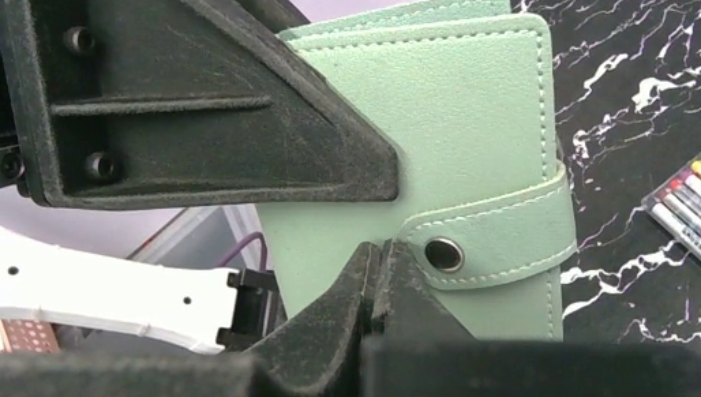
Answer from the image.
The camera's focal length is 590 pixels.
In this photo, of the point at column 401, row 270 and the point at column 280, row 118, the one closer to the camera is the point at column 401, row 270.
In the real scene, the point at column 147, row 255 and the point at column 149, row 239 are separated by 2.3 cm, point to point.
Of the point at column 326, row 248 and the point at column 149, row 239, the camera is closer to the point at column 326, row 248.
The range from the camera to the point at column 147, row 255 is 83.1 cm.
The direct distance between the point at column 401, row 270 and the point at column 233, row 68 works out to 6.1 cm.
